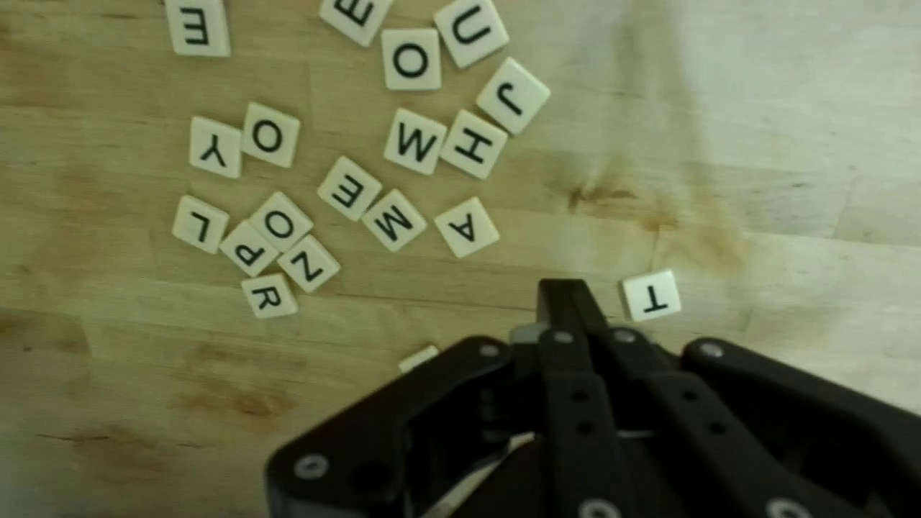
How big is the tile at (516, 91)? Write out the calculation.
Actual size ≈ 1.9 cm
Opposite edges: (495, 119), (531, 74)
Size in pixels = sqrt((531 - 495)^2 + (119 - 74)^2) = 58 px
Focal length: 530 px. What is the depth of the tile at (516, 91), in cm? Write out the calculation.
Distance from the camera = focal length * actual size / size in pixels = 530 * 1.9 / 58 = 17.4 cm
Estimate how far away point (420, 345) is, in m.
0.229
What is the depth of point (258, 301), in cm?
22.3
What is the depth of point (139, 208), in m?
0.215
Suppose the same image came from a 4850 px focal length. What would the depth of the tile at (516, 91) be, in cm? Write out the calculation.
Distance from the camera = focal length * actual size / size in pixels = 4850 * 1.9 / 58 = 158.9 cm
